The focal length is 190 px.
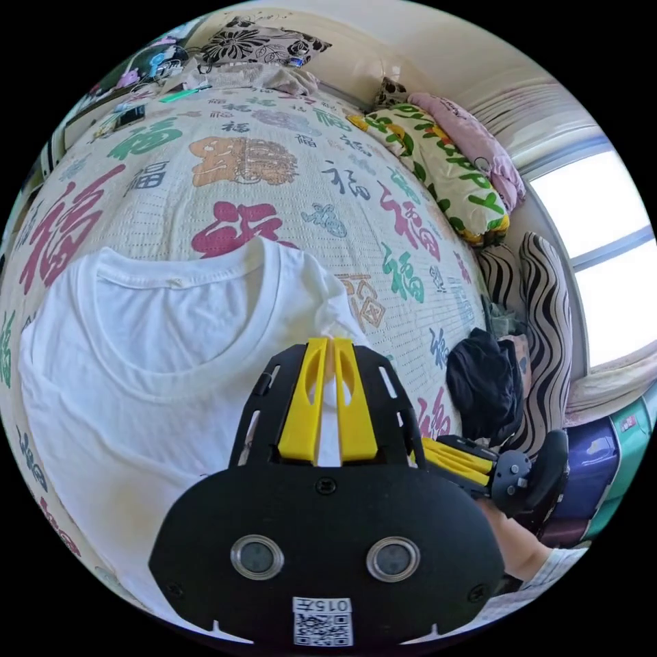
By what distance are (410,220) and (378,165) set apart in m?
0.207

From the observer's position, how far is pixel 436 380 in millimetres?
265

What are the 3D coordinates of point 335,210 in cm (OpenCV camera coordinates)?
(0.8, -17.9, 24.1)

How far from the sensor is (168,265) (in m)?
0.122

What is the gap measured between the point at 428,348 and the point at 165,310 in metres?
0.323

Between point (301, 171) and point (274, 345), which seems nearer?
point (274, 345)

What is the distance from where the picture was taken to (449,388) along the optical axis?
283 mm

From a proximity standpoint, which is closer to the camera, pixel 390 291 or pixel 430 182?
pixel 390 291

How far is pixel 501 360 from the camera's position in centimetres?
29.2

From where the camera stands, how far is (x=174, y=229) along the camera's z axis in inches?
5.08

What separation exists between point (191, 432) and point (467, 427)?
42.6 centimetres

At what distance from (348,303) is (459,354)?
24.4cm

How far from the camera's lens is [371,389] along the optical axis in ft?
0.273

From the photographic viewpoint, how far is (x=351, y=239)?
24.1 centimetres

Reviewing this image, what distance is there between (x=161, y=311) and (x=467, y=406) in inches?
17.47

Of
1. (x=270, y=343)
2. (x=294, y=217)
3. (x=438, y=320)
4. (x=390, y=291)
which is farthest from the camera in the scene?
(x=438, y=320)

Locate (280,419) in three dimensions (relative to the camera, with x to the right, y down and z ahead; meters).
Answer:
(-0.020, 0.034, 0.071)

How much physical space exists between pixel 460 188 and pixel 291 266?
777 millimetres

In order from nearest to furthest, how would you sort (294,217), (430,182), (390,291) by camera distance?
(294,217), (390,291), (430,182)

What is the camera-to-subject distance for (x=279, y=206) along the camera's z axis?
0.196 meters

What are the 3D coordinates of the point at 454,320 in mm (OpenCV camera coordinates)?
(254, -30, 345)

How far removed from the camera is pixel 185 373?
11.9 centimetres

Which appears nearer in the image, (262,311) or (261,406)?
(261,406)
